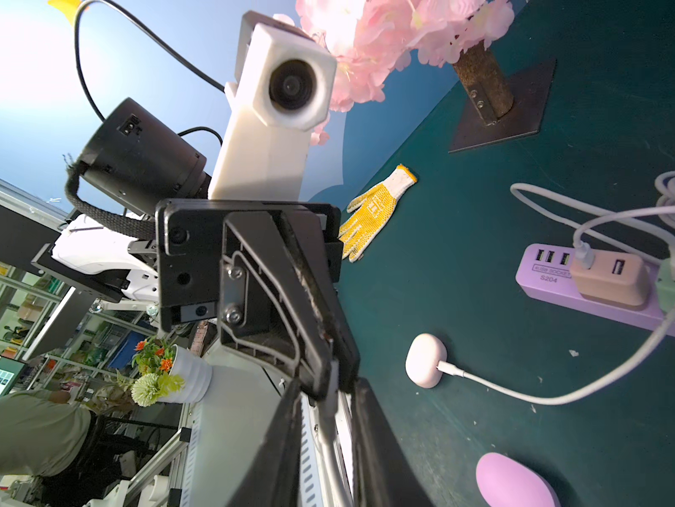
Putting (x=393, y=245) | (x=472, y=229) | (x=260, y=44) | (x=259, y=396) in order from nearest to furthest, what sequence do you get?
(x=260, y=44) → (x=472, y=229) → (x=393, y=245) → (x=259, y=396)

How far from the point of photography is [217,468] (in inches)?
23.45

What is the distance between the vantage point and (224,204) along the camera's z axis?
0.458 feet

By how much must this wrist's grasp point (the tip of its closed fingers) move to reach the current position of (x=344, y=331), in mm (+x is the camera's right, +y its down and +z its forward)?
(7, -18, 11)

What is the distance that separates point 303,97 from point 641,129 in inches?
16.82

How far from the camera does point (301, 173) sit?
14.9cm

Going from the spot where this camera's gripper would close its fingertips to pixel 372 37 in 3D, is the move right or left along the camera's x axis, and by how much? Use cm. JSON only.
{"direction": "right", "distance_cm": 3.5}

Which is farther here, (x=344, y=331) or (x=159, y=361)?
(x=159, y=361)

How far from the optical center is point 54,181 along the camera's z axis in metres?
0.567

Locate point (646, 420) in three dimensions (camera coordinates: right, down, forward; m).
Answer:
(0.242, 0.122, 0.246)

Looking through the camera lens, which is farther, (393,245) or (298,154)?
(393,245)

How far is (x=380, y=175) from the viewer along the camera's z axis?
0.684 meters

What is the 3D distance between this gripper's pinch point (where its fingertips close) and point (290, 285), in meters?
0.040

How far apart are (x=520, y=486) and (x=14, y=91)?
35.58 inches

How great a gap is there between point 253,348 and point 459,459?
29.8 centimetres

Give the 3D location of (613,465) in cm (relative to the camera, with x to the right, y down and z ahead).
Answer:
(21.7, 15.6, 24.8)

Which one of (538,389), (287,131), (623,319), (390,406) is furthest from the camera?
(390,406)

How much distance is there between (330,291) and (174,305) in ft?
0.270

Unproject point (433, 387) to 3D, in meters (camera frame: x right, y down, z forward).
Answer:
(0.118, 0.153, 0.369)

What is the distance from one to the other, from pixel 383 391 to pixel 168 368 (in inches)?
22.98

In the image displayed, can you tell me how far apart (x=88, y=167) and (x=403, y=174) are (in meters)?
0.532

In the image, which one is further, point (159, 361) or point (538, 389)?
point (159, 361)

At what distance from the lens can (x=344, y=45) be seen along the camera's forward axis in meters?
0.244

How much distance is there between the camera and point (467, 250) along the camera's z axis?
424 millimetres

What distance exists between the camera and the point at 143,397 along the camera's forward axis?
26.12 inches

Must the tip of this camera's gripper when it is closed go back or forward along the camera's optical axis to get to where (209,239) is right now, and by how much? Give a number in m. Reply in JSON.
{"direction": "forward", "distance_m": 0.037}

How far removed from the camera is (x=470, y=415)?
0.330m
